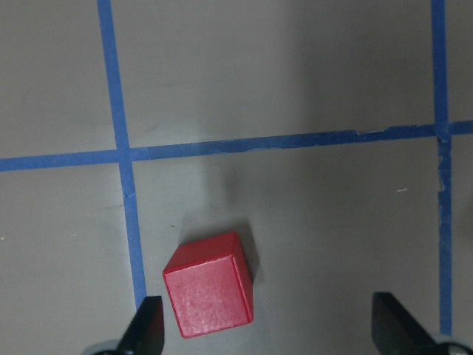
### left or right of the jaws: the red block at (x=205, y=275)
left

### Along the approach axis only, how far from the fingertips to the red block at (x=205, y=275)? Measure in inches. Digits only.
2.3

